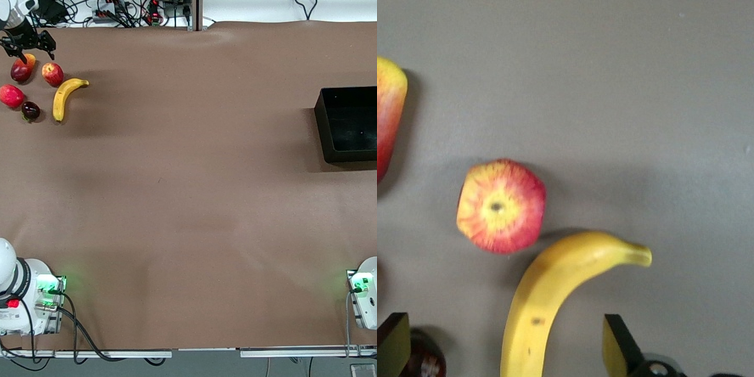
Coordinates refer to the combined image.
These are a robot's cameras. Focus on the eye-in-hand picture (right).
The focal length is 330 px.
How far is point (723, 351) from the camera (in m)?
0.314
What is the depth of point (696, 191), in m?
0.293
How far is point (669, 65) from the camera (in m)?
0.280
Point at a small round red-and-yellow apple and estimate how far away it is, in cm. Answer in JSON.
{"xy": [501, 207], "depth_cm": 23.0}
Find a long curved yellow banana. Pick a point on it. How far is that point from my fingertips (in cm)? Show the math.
Where the fingertips would meet: pixel (506, 332), depth ≈ 16.4 cm
Long curved yellow banana: pixel (549, 311), depth ≈ 26.8 cm
Forward = object depth - fingertip depth = 26.8 - 16.4 = 10.4 cm
Right of the fingertips ≈ 2.9 cm
Down from the fingertips ≈ 2.2 cm
Total distance = √(forward² + right² + down²) = √(10.4² + 2.9² + 2.2²) = 11.0 cm
